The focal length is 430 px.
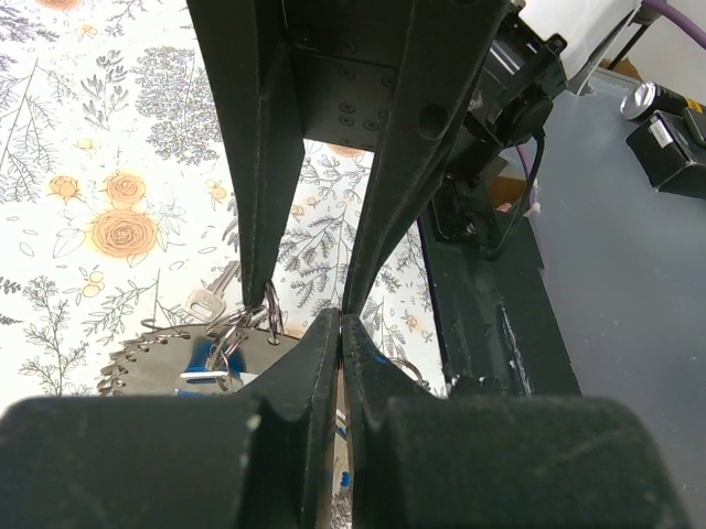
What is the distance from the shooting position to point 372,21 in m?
0.123

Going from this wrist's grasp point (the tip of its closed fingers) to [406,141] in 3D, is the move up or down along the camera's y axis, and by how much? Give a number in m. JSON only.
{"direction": "up", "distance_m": 0.054}

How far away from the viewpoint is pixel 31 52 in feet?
1.180

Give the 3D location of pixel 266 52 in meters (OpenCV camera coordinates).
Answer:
(-0.022, -0.060, 0.119)

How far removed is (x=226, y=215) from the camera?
13.19 inches

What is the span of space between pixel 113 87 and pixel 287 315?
10.01 inches

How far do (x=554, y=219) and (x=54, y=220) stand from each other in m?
0.458

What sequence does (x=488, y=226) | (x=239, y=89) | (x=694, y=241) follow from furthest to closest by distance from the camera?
(x=694, y=241) > (x=488, y=226) > (x=239, y=89)

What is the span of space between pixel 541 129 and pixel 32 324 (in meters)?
0.402

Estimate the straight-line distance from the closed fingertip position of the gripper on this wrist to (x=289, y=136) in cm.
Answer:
6.9

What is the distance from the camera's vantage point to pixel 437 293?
0.362 metres

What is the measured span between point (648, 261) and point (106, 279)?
0.534 meters

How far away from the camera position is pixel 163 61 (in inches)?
15.91

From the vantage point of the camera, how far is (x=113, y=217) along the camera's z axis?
30.4 cm

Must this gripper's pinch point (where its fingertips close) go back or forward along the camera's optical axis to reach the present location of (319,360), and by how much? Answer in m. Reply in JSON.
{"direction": "back", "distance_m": 0.051}

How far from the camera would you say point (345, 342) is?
0.371 feet

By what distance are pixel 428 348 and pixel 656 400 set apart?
8.73 inches

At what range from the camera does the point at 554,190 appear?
0.494m

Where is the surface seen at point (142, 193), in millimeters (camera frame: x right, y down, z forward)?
(-151, -56, 321)

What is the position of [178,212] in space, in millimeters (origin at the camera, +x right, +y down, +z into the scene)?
(-124, -42, 323)

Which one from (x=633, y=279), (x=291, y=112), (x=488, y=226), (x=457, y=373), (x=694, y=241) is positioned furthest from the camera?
(x=694, y=241)

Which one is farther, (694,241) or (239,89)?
(694,241)

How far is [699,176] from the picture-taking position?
54.8 cm

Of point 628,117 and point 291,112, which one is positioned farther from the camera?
point 628,117

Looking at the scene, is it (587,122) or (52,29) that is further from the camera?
(587,122)

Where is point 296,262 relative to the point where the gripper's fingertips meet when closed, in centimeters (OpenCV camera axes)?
(-3.5, -2.2, 18.3)

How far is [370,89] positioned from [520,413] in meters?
0.137
